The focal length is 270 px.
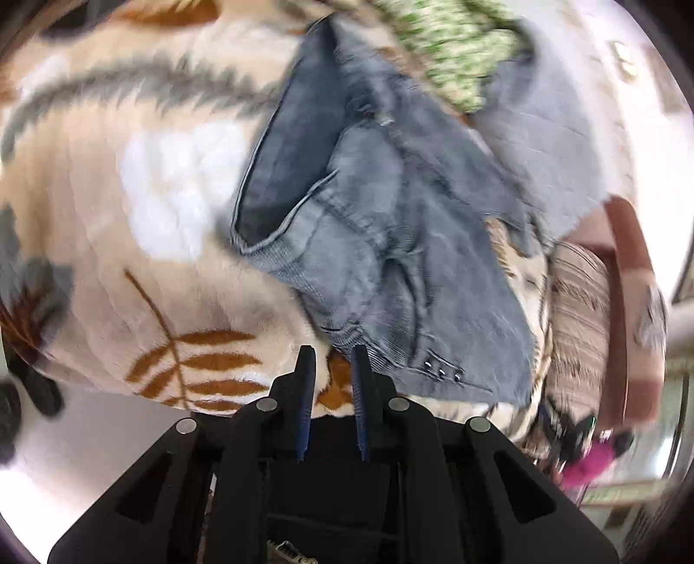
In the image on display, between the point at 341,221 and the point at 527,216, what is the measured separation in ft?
2.48

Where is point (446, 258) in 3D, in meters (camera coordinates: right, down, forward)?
(0.103, -0.024, 0.231)

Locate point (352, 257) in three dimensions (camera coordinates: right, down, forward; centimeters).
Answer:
(1.0, -1.5, 15.0)

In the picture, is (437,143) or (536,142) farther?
(536,142)

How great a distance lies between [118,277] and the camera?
4.07 inches

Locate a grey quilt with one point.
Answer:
[551, 143]

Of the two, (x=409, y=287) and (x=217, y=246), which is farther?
(x=409, y=287)

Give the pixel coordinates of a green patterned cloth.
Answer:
[447,48]

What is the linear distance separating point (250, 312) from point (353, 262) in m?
0.06

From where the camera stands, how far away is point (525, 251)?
0.50 meters

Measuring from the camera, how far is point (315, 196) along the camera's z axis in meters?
0.15

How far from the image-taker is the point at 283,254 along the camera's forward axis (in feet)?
0.43

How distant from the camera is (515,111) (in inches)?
15.19

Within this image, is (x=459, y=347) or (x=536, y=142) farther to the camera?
(x=536, y=142)

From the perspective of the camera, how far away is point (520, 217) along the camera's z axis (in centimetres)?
46.7

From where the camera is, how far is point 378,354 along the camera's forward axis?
15.9 cm

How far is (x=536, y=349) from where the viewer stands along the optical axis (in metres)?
0.51

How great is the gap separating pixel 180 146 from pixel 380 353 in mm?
177

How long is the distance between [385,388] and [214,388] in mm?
102

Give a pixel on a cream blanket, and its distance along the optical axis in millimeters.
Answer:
(130, 195), 107 millimeters
